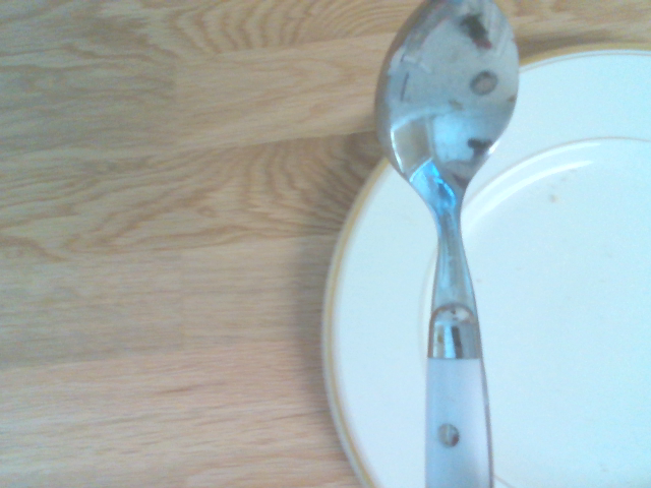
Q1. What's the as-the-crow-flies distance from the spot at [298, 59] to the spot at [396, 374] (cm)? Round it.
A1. 17 cm

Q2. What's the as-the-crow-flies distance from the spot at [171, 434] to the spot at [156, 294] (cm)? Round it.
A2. 7 cm

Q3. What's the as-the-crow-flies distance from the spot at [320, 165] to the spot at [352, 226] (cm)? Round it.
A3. 4 cm

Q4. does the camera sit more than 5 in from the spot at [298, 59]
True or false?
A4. true

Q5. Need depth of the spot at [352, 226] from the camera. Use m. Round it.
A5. 0.29 m

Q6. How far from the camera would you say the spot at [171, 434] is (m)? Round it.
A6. 0.30 m

